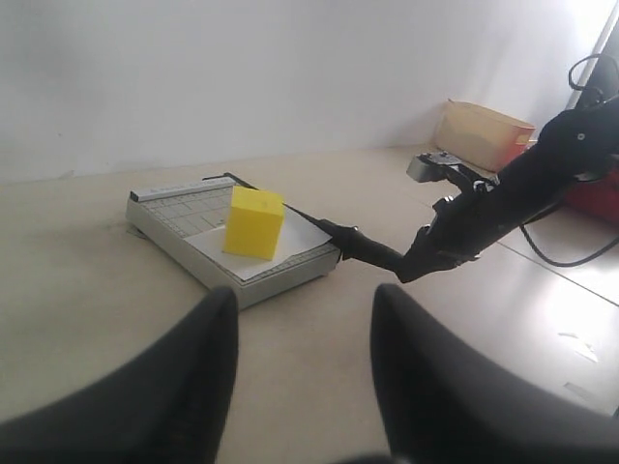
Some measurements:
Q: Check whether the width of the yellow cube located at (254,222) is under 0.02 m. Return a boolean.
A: false
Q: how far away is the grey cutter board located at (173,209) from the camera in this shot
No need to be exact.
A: Depth: 0.60 m.
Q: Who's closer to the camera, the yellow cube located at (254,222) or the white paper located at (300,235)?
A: That would be the yellow cube.
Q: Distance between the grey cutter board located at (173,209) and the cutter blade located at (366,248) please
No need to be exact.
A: Close to 0.25 m.
